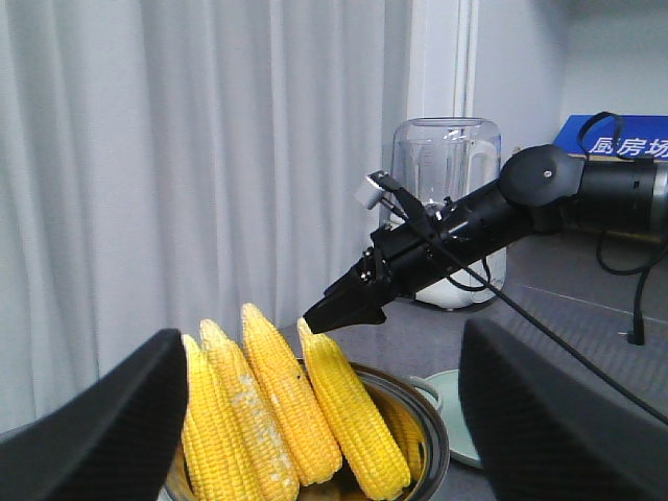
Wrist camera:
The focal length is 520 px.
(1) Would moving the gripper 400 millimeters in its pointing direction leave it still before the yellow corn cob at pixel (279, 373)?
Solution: no
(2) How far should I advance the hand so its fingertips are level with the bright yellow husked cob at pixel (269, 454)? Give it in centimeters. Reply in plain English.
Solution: Along where the gripper points, the separation between its tips and the bright yellow husked cob at pixel (269, 454) is 24.5 centimeters.
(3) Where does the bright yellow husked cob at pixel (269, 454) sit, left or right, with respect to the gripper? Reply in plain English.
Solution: With the gripper as reference, the bright yellow husked cob at pixel (269, 454) sits to the left.
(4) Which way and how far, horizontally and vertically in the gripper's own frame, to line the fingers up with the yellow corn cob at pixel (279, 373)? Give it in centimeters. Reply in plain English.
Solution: Aligning the claw with the yellow corn cob at pixel (279, 373) in the gripper's own frame takes 3.5 centimeters to the left and 24.2 centimeters down.
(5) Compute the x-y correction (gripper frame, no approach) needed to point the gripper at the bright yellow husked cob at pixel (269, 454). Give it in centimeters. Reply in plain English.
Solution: To center the bright yellow husked cob at pixel (269, 454) on the tool axis, the gripper moves 4.0 centimeters to the left and 27.5 centimeters down.
